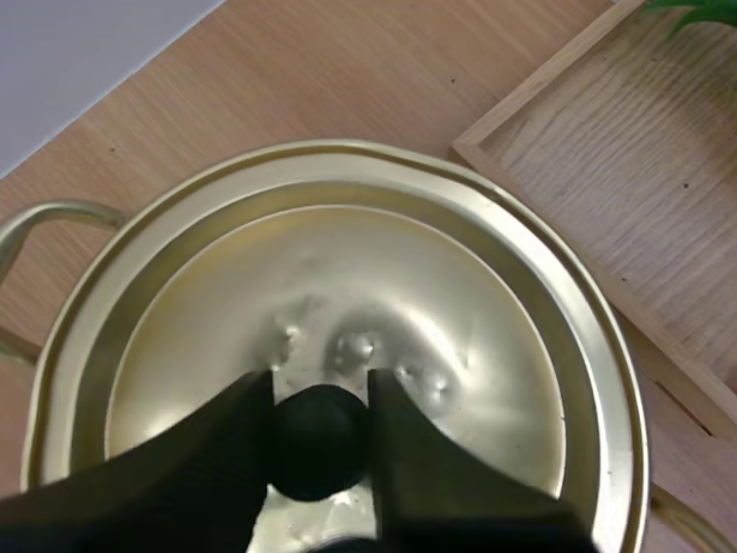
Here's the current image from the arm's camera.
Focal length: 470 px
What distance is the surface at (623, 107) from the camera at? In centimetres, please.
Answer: I'd say 20.8 centimetres.
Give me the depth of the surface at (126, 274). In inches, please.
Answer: That's 5.4 inches.
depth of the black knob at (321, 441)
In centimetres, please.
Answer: Roughly 10.9 centimetres.
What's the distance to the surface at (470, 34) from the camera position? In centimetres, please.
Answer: 23.0 centimetres.
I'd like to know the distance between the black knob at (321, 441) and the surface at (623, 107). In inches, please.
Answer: 7.8 inches
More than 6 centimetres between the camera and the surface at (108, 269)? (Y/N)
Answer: Y
